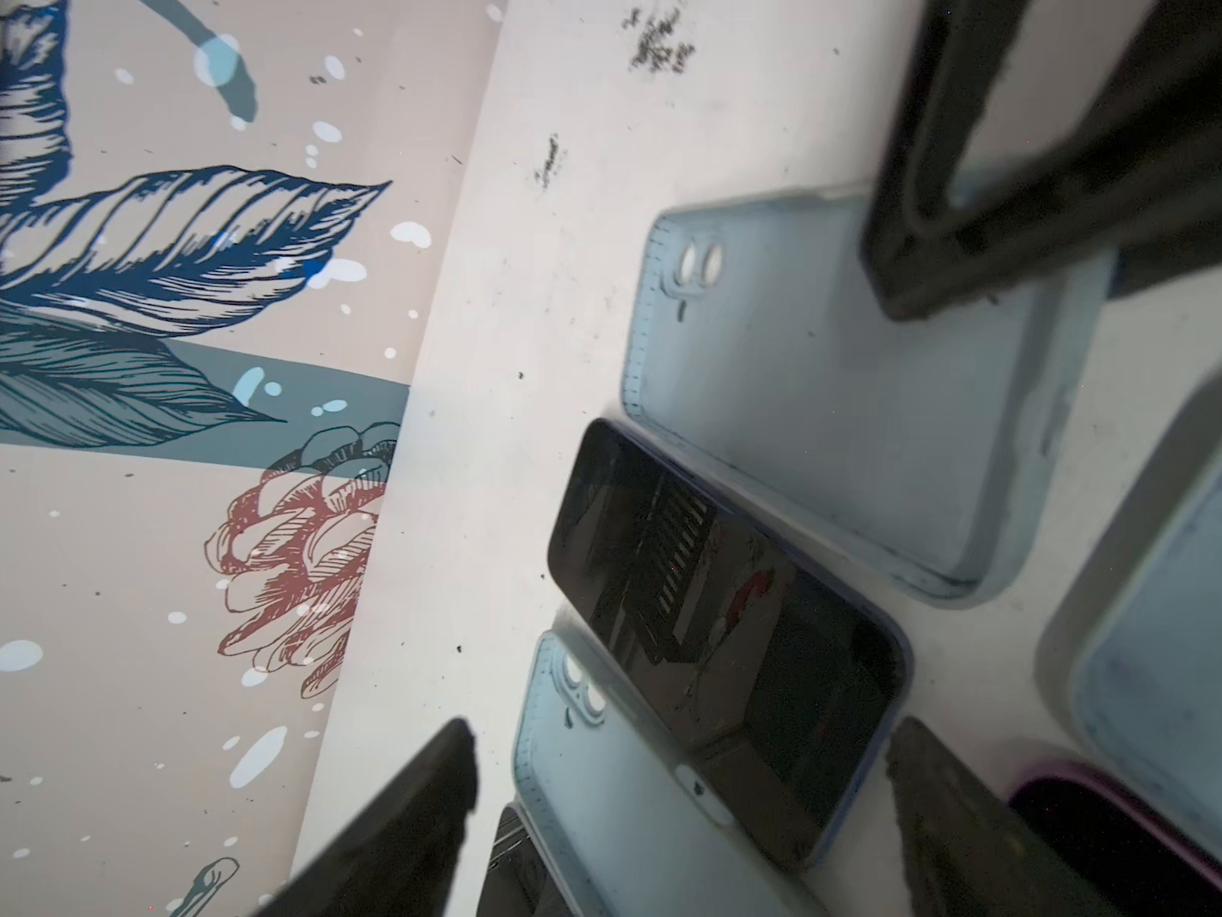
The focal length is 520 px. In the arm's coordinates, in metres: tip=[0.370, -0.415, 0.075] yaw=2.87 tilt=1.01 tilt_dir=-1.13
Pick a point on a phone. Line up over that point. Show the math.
Phone: pixel (760, 657)
Where the gripper would land: (833, 696)
Offset right in the image ≈ -0.022 m
Offset up in the image ≈ 0.006 m
Image right, in the arm's axes = (cos(yaw), sin(yaw)) = (cos(2.87), sin(2.87)) = (-0.963, 0.268)
Image up, in the arm's axes = (-sin(yaw), cos(yaw)) = (-0.268, -0.963)
Move = offset right × image right + offset up × image up = -0.022 × (-0.963, 0.268) + 0.006 × (-0.268, -0.963) = (0.020, -0.012) m
Target = tip + move = (0.370, -0.415) + (0.020, -0.012) = (0.390, -0.427) m
Length of the move = √(0.020² + (-0.012)²) = 0.023 m
Lined up before moving (within 0.02 m)? 0.023 ≥ 0.02, so no
